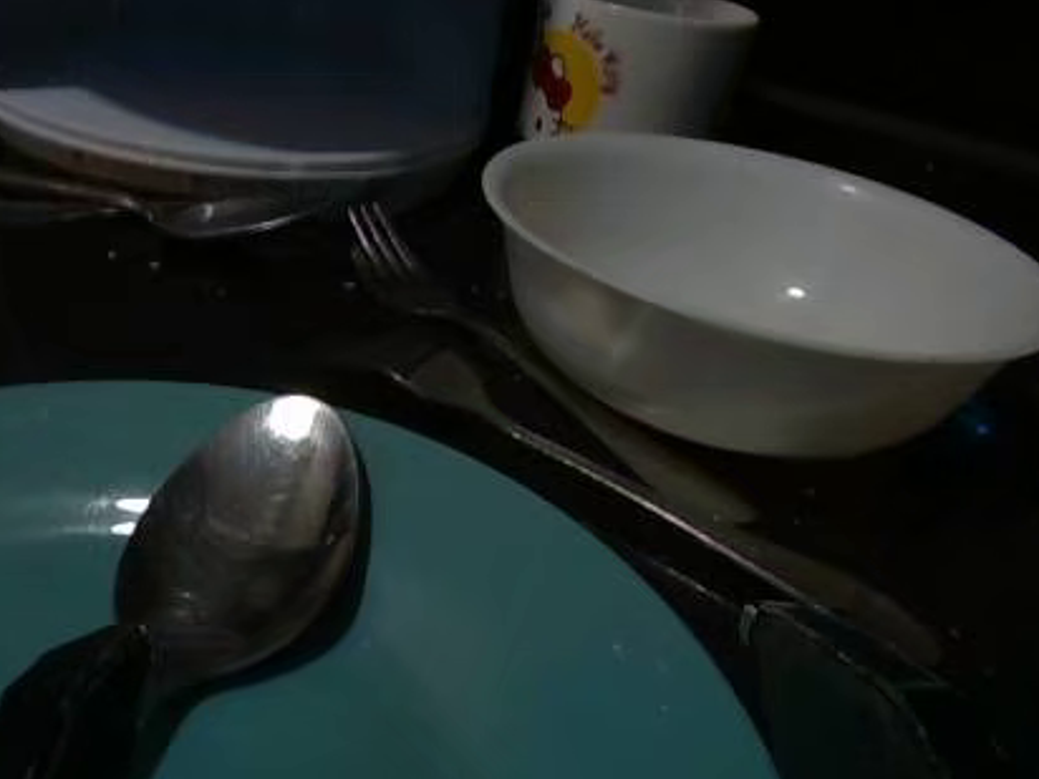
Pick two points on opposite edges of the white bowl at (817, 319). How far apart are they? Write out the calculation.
True size ≈ 11.4 cm
Edges: (504, 241), (1003, 366)
Size in the image = √((1003 − 504)² + (366 − 241)²) = 514 px
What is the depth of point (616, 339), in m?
0.240
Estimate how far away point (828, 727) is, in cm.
8.9
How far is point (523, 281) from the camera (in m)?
0.260
